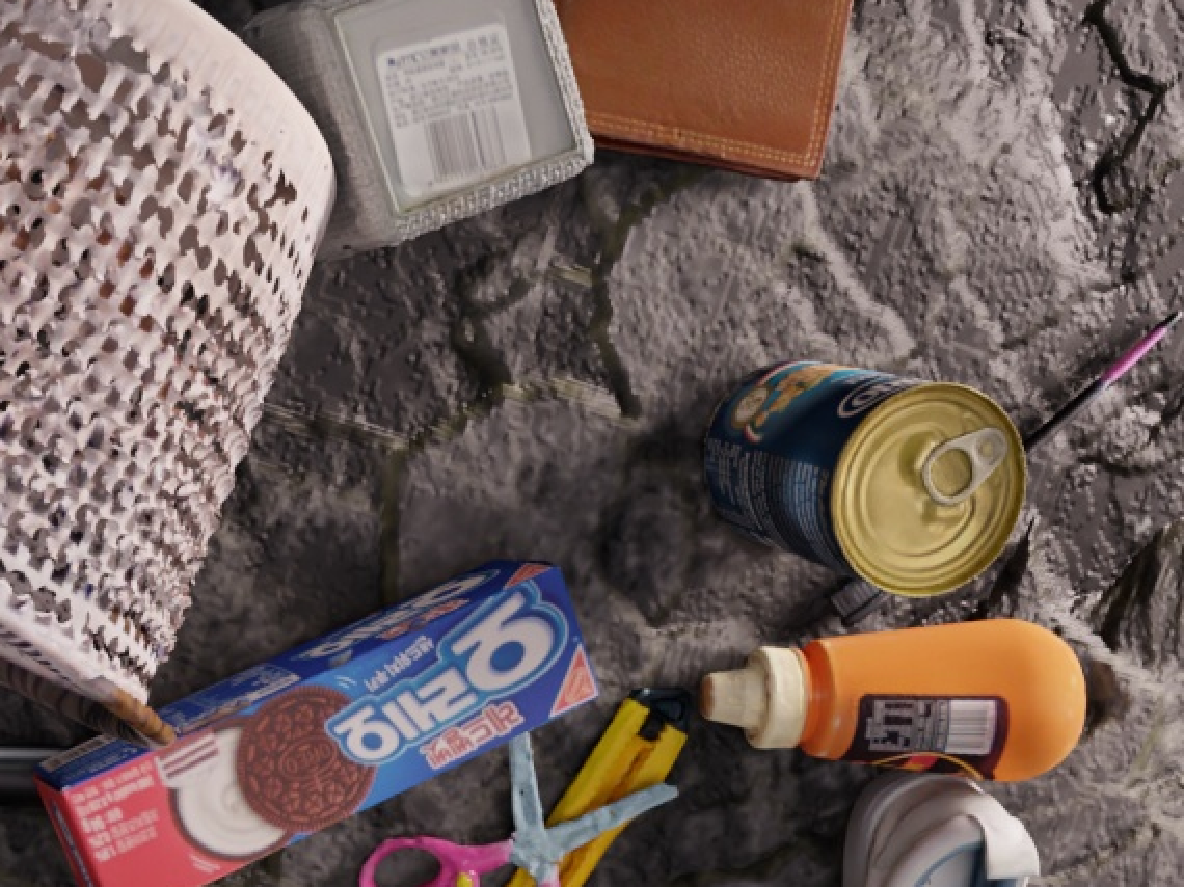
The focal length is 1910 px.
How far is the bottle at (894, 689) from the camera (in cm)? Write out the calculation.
Endpoints: (699, 699), (1088, 699)
True size ≈ 15.7 cm
Apparent size = 1088 - 699 = 389 px
Depth = focal length * true size / apparent size = 1910 * 15.7 / 389 = 77.1 cm
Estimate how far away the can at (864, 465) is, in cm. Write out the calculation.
Endpoints: (703, 475), (1027, 475)
True size ≈ 12.1 cm
Apparent size = 1027 - 703 = 324 px
Depth = focal length * true size / apparent size = 1910 * 12.1 / 324 = 71.3 cm
